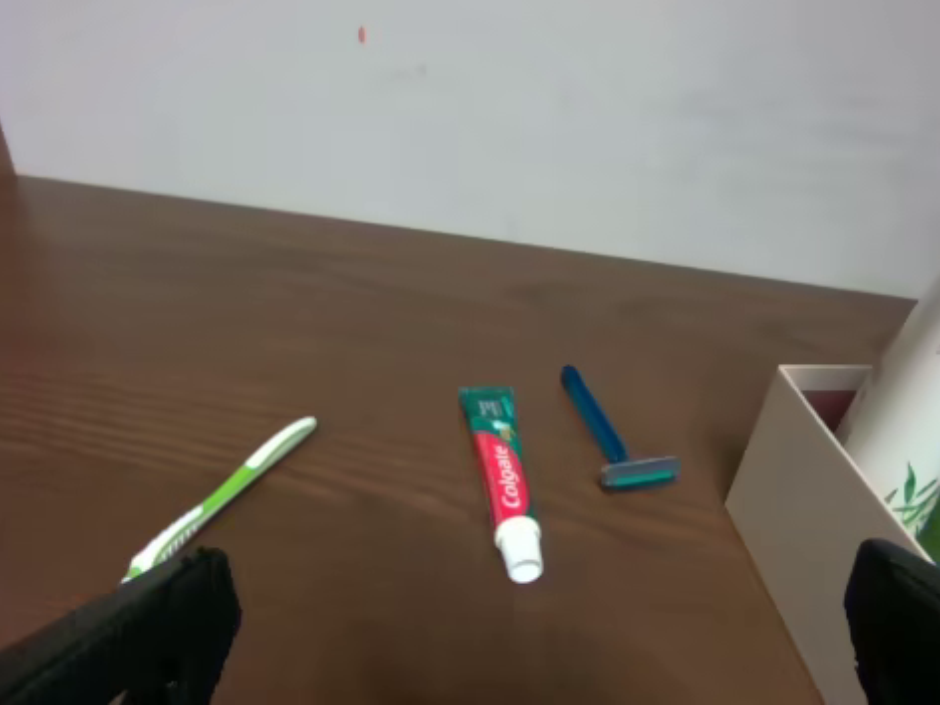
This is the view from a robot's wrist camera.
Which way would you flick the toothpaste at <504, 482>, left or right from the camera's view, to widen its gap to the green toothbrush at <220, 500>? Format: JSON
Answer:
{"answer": "right"}
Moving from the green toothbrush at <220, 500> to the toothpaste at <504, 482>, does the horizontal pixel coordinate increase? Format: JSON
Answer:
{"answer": "yes"}
